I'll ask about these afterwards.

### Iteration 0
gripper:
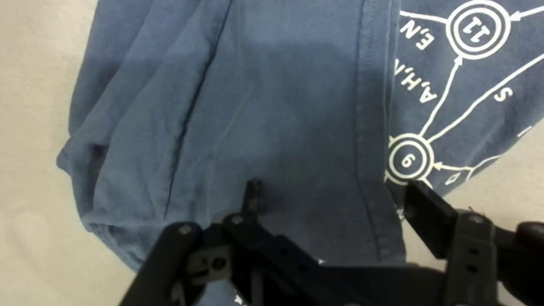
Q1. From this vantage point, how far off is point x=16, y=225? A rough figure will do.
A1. 11 inches.

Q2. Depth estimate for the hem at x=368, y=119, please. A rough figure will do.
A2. 6 inches.

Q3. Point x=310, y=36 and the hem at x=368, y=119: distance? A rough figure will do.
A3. 2 inches.


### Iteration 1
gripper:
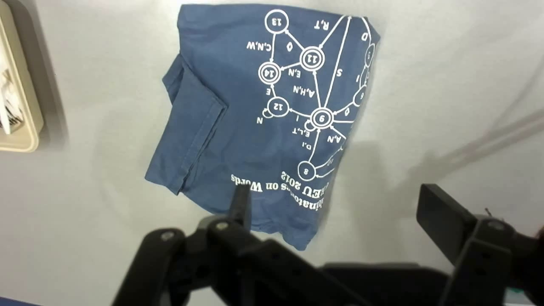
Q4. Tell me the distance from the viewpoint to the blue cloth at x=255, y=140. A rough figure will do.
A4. 17 inches.

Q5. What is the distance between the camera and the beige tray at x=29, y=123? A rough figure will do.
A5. 18 inches.

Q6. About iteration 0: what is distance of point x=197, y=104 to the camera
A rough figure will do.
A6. 7 inches.

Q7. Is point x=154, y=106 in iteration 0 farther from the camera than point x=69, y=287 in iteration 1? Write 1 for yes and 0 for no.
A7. 0

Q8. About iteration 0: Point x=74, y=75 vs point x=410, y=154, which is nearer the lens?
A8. Point x=410, y=154.

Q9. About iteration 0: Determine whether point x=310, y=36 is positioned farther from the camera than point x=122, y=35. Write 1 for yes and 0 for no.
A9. 0

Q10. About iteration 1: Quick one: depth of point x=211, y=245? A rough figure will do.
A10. 4 inches.

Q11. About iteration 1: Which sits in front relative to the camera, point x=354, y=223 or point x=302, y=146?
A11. Point x=302, y=146.

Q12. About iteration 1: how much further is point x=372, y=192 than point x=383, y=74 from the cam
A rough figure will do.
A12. 3 inches.

